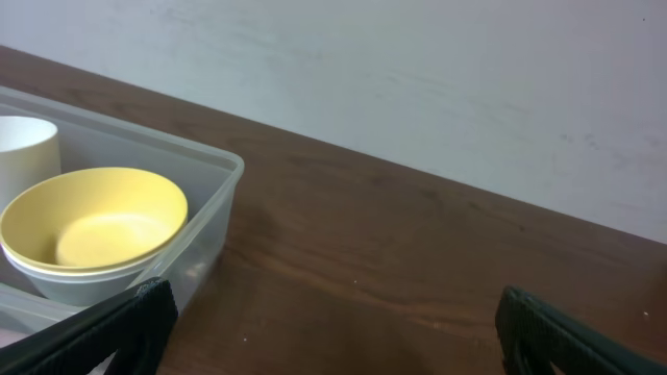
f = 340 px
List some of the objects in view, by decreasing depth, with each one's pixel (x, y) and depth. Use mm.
- gray plastic bin: [208, 177], 300 mm
- yellow bowl: [98, 219], 280 mm
- white cup: [29, 150], 257 mm

